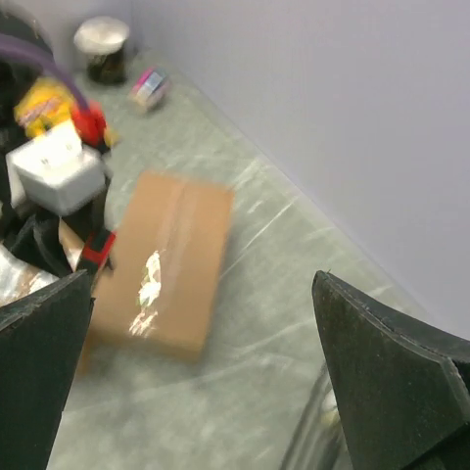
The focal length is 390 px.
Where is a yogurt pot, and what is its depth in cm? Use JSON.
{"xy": [102, 36], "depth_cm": 81.2}
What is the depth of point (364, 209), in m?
0.677
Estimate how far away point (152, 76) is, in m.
0.824
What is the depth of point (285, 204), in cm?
78.4
